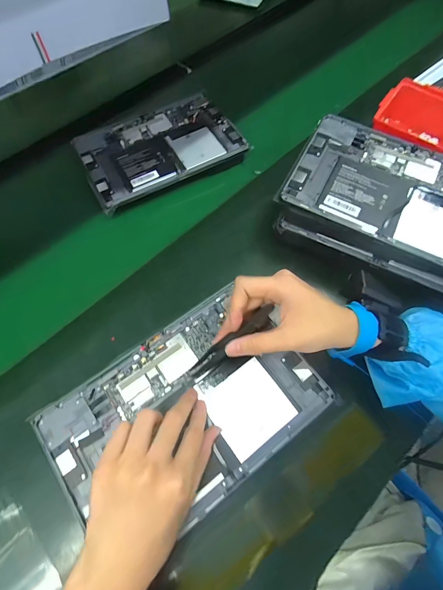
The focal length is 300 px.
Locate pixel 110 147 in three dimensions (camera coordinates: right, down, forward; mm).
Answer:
(-187, -248, 511)

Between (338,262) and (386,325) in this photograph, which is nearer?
(386,325)

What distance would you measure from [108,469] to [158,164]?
43.4cm

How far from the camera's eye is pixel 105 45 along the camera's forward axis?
0.53 metres

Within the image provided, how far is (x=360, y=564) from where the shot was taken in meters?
0.36

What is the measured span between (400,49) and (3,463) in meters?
0.98

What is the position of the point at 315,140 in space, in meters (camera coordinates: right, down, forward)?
(0.129, -0.213, 0.415)

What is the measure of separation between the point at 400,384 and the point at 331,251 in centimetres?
17.1

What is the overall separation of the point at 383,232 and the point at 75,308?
481 mm

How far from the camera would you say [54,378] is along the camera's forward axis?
0.37 m

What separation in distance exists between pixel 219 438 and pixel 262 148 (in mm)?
490

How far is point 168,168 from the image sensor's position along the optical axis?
19.14 inches

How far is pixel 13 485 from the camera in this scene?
0.33 meters

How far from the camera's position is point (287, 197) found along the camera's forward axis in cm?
37.3

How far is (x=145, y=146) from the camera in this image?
512mm

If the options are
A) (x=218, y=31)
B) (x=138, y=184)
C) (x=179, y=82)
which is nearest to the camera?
(x=138, y=184)

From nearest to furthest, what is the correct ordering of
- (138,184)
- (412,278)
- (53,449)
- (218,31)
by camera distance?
1. (53,449)
2. (412,278)
3. (138,184)
4. (218,31)

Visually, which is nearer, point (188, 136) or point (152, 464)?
point (152, 464)

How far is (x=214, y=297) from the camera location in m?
0.35

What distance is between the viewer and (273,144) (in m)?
0.54

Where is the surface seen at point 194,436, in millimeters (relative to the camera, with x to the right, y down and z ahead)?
(-23, 122, 261)

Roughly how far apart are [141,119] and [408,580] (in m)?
0.71

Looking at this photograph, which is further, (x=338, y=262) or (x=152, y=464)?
(x=338, y=262)
